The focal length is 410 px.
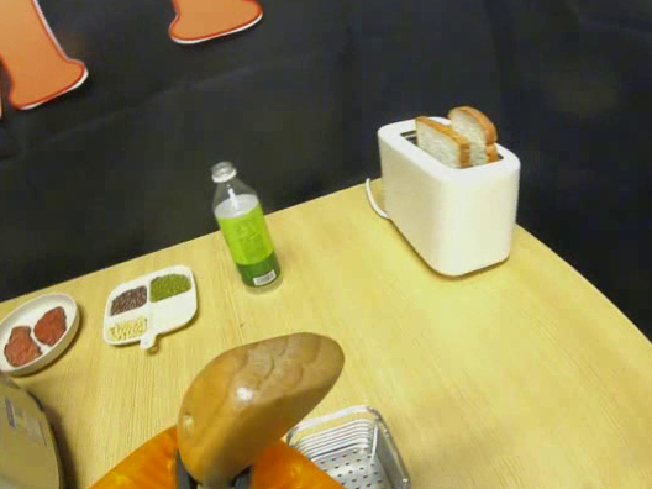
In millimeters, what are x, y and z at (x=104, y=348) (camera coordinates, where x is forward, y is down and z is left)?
(502, 181, 320)

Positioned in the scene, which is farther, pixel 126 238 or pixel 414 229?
pixel 126 238

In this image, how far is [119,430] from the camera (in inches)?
14.75

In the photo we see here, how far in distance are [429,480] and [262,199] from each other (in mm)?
625

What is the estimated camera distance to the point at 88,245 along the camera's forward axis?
68.9 cm

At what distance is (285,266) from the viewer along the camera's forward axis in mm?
613

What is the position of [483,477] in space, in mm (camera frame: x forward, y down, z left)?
(286, 232, -167)

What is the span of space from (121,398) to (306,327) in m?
0.26

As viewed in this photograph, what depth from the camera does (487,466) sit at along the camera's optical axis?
11.61 inches

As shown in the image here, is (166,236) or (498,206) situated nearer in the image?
(498,206)

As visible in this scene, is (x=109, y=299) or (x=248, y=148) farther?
(x=248, y=148)

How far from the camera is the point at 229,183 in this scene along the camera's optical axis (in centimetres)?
47.5

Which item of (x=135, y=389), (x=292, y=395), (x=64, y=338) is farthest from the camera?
(x=64, y=338)

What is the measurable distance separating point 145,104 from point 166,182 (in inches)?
6.76

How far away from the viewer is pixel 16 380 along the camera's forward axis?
446mm

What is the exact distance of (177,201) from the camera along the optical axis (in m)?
0.71

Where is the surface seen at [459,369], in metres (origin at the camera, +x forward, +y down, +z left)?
(0.399, 0.149, -0.155)

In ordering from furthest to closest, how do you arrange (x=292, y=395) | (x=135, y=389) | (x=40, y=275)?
(x=40, y=275) → (x=135, y=389) → (x=292, y=395)

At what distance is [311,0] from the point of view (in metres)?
0.57

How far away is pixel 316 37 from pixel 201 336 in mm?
588

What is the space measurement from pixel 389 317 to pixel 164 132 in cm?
50.1

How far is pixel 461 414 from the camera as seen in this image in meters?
0.35

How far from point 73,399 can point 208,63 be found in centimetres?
63.3
